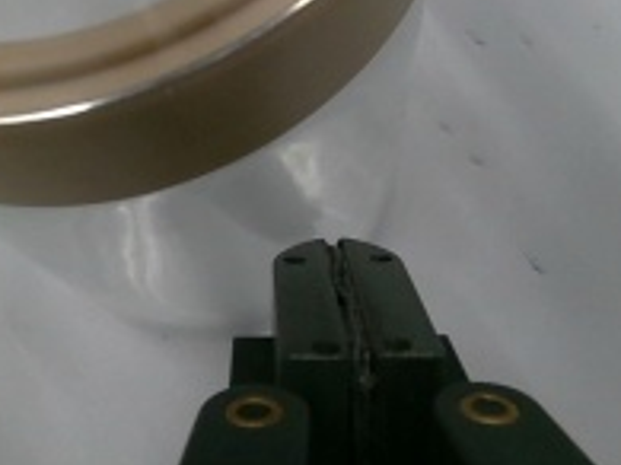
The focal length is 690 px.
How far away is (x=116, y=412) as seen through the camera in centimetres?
13.8

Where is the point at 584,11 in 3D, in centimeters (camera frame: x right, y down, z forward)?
(6.2, -5.0, 16.2)

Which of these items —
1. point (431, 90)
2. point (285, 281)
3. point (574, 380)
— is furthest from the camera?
point (431, 90)

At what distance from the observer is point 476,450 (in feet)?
0.208

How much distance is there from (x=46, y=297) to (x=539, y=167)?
0.110 meters

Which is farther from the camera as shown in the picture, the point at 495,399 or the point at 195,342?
the point at 195,342

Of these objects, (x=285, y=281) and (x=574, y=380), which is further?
(x=574, y=380)

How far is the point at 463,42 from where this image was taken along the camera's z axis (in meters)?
0.161

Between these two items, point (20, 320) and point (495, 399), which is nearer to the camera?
point (495, 399)

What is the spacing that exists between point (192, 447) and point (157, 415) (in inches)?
3.09

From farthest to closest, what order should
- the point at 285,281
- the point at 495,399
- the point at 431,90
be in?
the point at 431,90 → the point at 285,281 → the point at 495,399

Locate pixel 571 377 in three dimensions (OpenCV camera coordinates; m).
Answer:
(0.051, 0.028, 0.137)

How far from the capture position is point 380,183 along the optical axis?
151mm

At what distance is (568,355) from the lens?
0.138 meters

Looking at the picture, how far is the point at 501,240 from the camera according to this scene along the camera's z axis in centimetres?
14.6

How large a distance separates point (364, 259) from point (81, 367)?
75mm

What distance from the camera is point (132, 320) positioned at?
14.4cm

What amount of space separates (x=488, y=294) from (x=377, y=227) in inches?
1.04

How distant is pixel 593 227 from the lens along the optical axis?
0.146 m

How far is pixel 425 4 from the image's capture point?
165 millimetres

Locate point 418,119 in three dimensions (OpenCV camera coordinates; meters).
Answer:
(0.024, -0.025, 0.156)

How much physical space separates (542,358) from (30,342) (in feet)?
0.346
